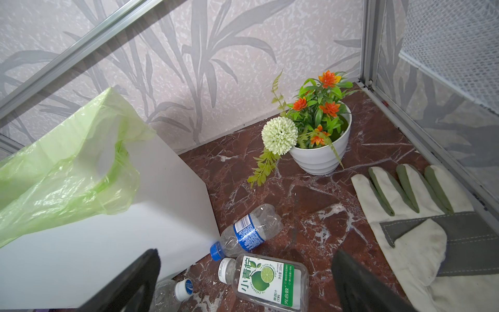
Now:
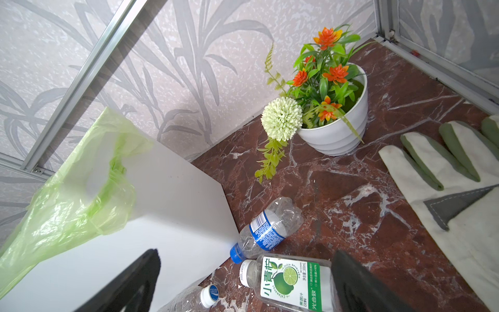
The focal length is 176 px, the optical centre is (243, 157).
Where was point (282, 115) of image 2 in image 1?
[282, 133]
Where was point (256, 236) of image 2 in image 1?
[239, 236]
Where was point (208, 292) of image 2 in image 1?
[184, 286]
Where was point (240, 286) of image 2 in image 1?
[215, 283]
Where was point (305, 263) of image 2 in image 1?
[281, 264]
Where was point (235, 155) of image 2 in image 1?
[222, 158]
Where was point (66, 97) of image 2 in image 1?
[52, 64]
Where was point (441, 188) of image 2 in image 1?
[393, 214]
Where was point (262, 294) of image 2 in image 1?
[239, 289]
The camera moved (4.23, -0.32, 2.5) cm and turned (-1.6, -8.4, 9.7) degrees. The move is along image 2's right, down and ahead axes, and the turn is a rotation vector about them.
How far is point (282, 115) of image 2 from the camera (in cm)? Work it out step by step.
In image 1: (282, 133)
Lens distortion: small
Corrected for the turn = (282, 133) rotated by (1.6, 8.4, -9.7) degrees = (305, 118)
Disparity in x = 305 - 282 = 23 px
Pixels from centre = 305 - 243 = 62 px
Depth = (focal length × move right - pixels from centre × move ahead) / disparity = (176 × 4.23 - 62 × 2.5) / 23 = (744.48 - 155) / 23 = 589.48 / 23 = 25.6 cm
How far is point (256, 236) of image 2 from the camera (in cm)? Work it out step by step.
In image 1: (239, 236)
Lens distortion: small, but non-square pixels can throw off triangulation
Estimated depth ≈ 31.3 cm
